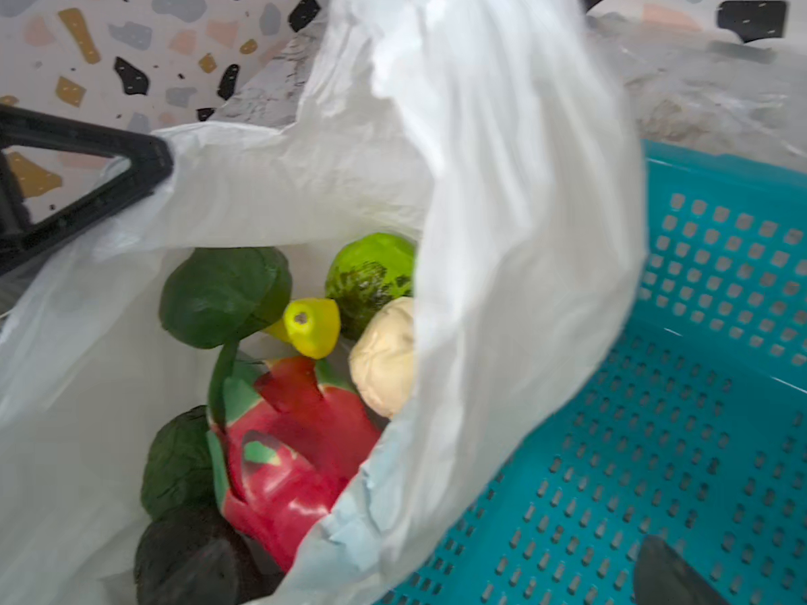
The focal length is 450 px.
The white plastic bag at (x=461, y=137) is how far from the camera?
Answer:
6.4 cm
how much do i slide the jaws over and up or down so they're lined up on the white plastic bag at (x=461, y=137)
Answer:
0.5 cm right and 7.8 cm up
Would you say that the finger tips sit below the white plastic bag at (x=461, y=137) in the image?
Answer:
yes
